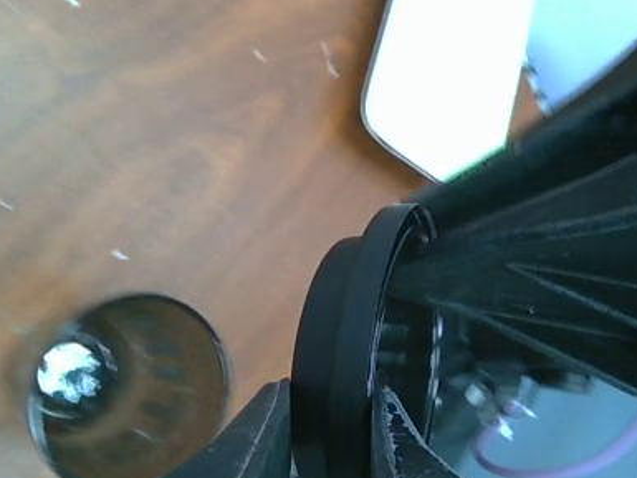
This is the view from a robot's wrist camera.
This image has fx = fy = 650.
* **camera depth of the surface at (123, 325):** 343 mm.
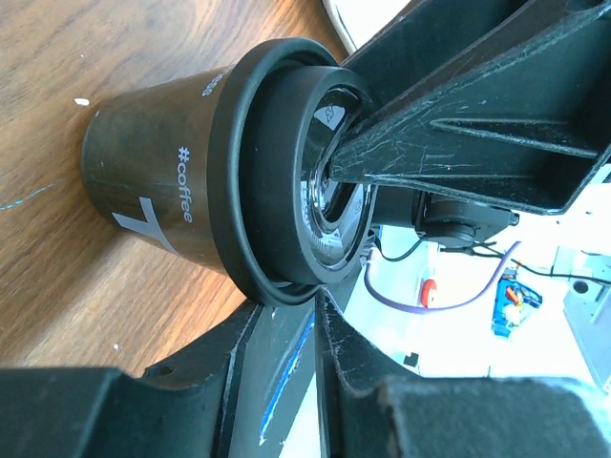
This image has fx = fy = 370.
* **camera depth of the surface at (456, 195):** 130 mm.
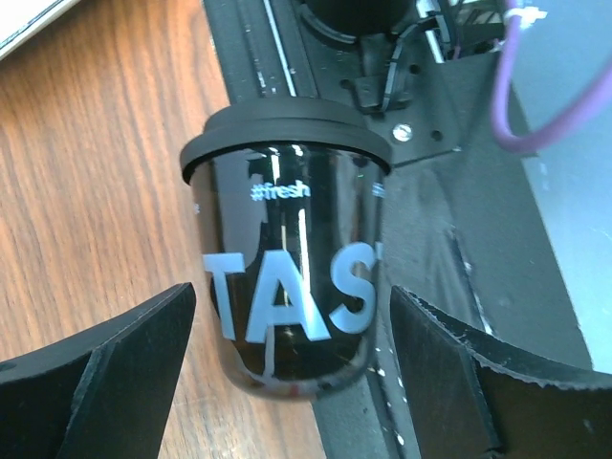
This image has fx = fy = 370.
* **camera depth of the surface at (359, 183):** 131 mm.
